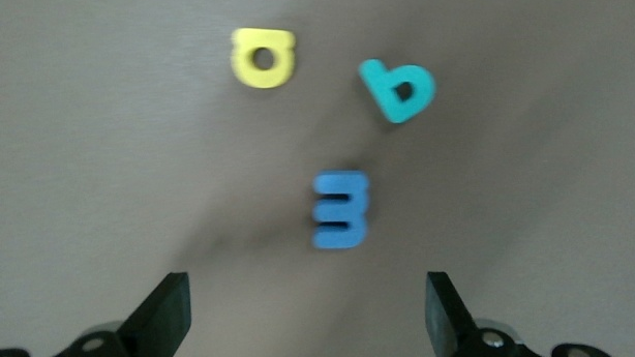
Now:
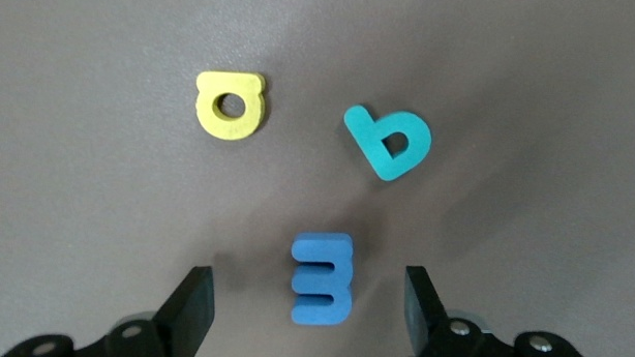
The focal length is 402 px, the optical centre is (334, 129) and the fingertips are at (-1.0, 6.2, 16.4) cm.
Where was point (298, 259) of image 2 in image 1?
[319, 192]
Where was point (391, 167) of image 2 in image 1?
[400, 111]
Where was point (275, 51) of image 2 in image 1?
[302, 11]
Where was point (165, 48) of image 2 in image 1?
[203, 7]
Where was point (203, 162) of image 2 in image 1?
[237, 110]
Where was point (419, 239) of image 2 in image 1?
[422, 172]
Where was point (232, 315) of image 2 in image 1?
[249, 257]
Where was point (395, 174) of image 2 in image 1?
[403, 117]
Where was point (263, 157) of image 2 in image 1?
[290, 104]
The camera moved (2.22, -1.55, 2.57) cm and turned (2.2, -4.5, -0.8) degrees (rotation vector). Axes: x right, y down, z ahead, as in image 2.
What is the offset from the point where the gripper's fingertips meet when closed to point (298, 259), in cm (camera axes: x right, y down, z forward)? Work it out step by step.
Match in image 1: (319, 192)
Lens distortion: small
Corrected for the turn = (319, 192) rotated by (-2.2, 4.5, 0.8) degrees = (350, 208)
Shift in x = 350 - 298 = 52 px
Pixels from centre = 350 - 334 = 16 px
Depth = (focal length * move right - pixels from centre * move ahead) / shift = (402 * 2.22 - 16 * 2.57) / 52 = (892.44 - 41.12) / 52 = 851.32 / 52 = 16.4 cm
Right of the camera = (x - centre x) * depth / focal length = (298 - 334) * 16.4 / 402 = -1.5 cm
Down from the camera = (y - centre y) * depth / focal length = (259 - 129) * 16.4 / 402 = 5.3 cm
From the fingertips = (right, down, depth) - fingertips = (-1.5, 5.3, 16.4) - (-1.0, 6.2, 16.4) = (-0.5, -0.9, 0.0) cm
Between the fingers? yes
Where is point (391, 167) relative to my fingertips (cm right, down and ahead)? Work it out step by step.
Match in image 1: (400, 111)
Lens distortion: small
Corrected for the turn = (400, 111) rotated by (-2.2, 4.5, 0.8) degrees = (433, 127)
Shift in x = 433 - 391 = 42 px
Pixels from centre = 433 - 334 = 99 px
Depth = (focal length * move right - pixels from centre * move ahead) / shift = (402 * 2.22 - 99 * 2.57) / 42 = (892.44 - 254.43) / 42 = 638.01 / 42 = 15.2 cm
Right of the camera = (x - centre x) * depth / focal length = (391 - 334) * 15.2 / 402 = 2.2 cm
Down from the camera = (y - centre y) * depth / focal length = (167 - 129) * 15.2 / 402 = 1.4 cm
From the fingertips = (right, down, depth) - fingertips = (2.2, 1.4, 15.2) - (-1.0, 6.2, 16.4) = (3.2, -4.8, -1.2) cm
Between the fingers? no
